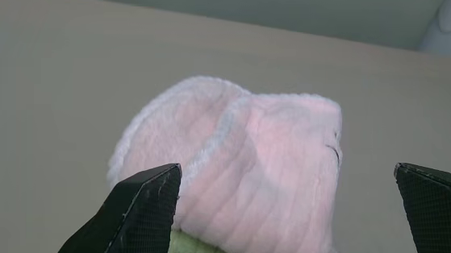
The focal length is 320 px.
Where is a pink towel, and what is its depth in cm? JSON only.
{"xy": [259, 156], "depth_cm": 19.6}
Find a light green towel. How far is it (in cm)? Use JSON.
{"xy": [187, 249], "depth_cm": 20.5}
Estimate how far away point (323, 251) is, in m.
0.185
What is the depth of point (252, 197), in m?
0.176
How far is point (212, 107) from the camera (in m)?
0.208
